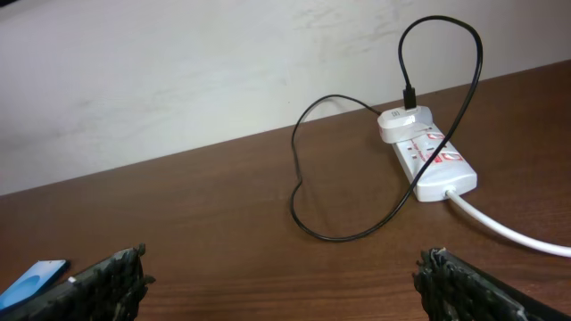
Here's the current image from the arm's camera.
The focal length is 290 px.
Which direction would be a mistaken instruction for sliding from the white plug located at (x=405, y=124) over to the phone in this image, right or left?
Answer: right
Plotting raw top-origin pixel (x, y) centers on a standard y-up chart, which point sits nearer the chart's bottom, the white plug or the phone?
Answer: the white plug
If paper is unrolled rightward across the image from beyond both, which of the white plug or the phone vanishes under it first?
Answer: the phone
